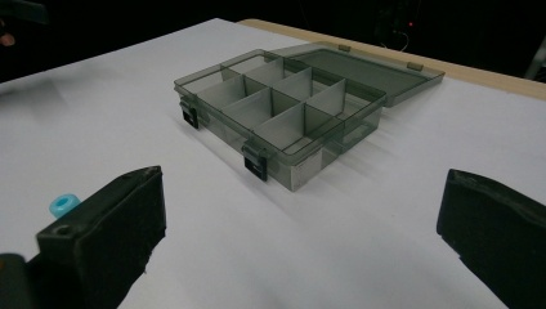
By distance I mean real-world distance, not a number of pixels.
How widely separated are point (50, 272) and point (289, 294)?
143 mm

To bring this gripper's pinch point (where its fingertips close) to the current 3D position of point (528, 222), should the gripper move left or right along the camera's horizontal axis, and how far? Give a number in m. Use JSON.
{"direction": "right", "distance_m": 0.045}

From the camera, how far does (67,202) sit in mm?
198

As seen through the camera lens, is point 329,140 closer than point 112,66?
Yes

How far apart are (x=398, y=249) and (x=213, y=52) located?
0.447 meters

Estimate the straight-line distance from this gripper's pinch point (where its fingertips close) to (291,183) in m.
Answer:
0.114

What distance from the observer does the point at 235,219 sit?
0.218 metres

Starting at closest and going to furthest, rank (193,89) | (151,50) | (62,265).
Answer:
1. (62,265)
2. (193,89)
3. (151,50)

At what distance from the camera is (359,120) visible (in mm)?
243

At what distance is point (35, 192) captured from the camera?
0.262 meters

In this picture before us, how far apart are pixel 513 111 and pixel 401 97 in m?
0.116

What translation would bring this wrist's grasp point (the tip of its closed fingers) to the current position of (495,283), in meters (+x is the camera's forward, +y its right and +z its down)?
(-0.046, 0.044, 0.022)

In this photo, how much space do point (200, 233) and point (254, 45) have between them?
395 millimetres

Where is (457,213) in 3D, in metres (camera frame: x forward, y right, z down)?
(0.074, 0.049, 0.015)

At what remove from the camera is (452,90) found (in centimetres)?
33.2

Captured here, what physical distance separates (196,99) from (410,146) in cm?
21.6

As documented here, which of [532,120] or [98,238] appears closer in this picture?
[98,238]

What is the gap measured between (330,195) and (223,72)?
0.699 feet

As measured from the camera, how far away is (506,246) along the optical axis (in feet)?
0.206

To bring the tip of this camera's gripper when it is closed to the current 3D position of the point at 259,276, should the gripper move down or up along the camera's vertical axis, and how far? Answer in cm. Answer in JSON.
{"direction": "down", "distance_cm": 7.1}

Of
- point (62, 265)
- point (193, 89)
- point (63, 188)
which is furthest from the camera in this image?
point (193, 89)

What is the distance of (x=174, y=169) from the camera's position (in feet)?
0.884

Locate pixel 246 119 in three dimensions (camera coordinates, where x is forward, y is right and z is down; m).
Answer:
(0.290, -0.026, -0.038)

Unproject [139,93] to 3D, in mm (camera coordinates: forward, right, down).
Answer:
(404, -192, -90)

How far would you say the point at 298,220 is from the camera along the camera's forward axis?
212 mm

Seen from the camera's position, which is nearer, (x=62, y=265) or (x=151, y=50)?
(x=62, y=265)

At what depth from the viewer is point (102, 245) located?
0.061m
